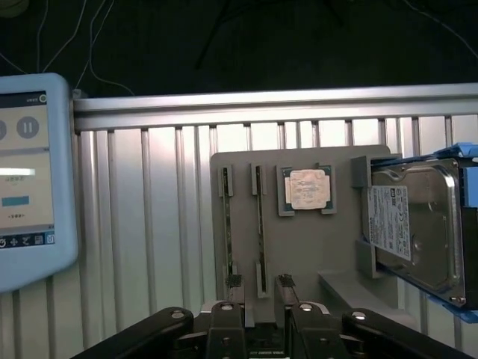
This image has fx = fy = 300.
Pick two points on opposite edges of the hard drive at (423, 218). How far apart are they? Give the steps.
Physical span ≈ 10.1 cm
Edges: (423, 158), (423, 289)
Apparent span = 289 - 158 = 131 px
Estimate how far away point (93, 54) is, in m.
1.211
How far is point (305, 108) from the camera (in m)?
0.346
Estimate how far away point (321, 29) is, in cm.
118.9
